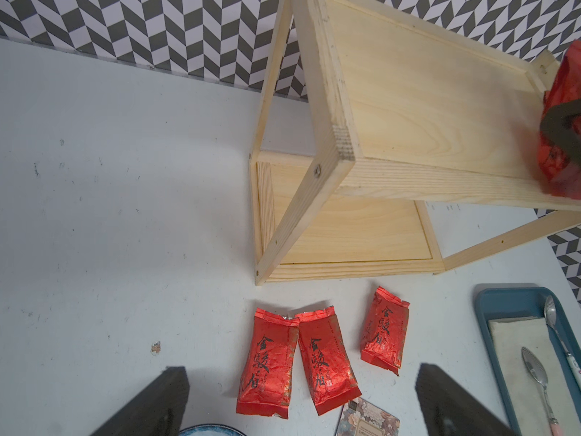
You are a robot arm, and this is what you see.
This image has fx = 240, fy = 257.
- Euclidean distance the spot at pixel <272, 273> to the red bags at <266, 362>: 9.2 centimetres
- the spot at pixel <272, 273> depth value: 30.0 centimetres
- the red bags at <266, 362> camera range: 25.5 centimetres
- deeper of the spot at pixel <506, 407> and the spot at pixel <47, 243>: the spot at pixel <506, 407>
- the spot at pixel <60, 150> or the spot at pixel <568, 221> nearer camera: the spot at pixel <568, 221>
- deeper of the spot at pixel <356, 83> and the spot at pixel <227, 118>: the spot at pixel <227, 118>
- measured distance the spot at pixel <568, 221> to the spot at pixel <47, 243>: 55.2 centimetres
